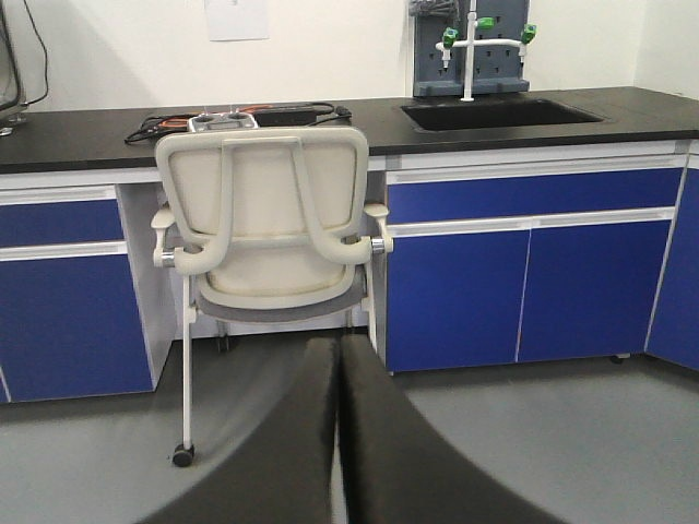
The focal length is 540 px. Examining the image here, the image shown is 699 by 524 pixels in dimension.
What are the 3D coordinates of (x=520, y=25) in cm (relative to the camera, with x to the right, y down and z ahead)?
(64.2, -73.5, 186.9)

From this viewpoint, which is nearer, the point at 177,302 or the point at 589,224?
the point at 589,224

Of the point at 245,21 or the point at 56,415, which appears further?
the point at 245,21

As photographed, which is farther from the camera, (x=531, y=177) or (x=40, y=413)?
(x=40, y=413)

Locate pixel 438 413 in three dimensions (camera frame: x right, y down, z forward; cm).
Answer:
(29.3, 49.0, 151.9)

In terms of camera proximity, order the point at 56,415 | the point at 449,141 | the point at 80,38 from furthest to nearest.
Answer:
the point at 80,38 > the point at 56,415 > the point at 449,141

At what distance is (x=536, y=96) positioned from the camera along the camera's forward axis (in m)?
1.868

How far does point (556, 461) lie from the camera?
1.336 meters

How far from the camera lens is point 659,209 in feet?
4.722

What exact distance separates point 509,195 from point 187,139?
0.812m

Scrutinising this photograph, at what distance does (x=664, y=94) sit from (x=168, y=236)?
166.1 centimetres

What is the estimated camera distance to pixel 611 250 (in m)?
1.477

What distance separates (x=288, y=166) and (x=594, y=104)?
1133 millimetres

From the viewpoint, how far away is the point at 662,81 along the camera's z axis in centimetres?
186.6

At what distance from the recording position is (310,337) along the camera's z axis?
186.9cm

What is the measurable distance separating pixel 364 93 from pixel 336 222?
918 mm

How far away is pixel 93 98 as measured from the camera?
1.867 m

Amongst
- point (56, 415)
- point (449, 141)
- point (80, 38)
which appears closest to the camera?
point (449, 141)

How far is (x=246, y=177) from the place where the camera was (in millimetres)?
1082

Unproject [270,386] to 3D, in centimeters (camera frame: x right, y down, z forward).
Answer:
(-19.4, 45.1, 164.2)

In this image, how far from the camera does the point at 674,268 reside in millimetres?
1493

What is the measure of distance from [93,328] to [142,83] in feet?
2.897

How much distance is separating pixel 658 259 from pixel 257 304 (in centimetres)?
110.8
